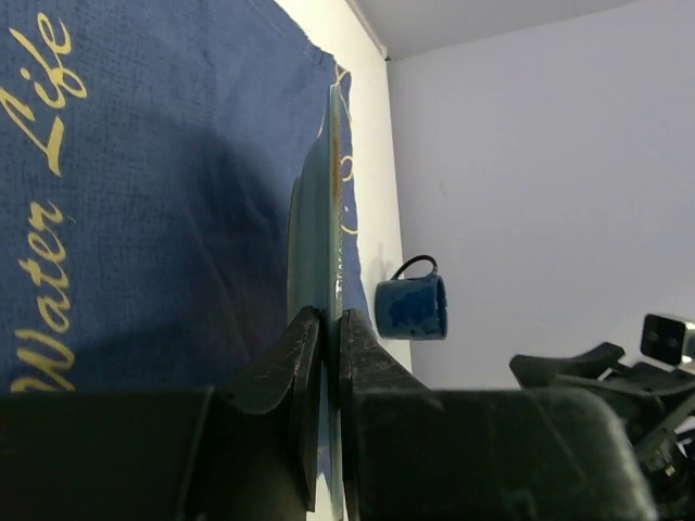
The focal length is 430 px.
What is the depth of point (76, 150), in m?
0.178
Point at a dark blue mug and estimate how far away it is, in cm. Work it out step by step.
Location: (408, 304)
Edges: (376, 297), (445, 297)
Apparent span = 445 − 376 = 69 px
Real span ≈ 9.3 cm
Distance = focal length × real span / apparent span = 430 × 9.3 / 69 = 58.0 cm
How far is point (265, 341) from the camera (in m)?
0.307
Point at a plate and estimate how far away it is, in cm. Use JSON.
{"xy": [315, 241], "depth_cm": 14.8}
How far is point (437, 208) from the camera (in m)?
0.782
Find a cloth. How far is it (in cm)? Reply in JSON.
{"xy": [160, 119], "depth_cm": 22.0}
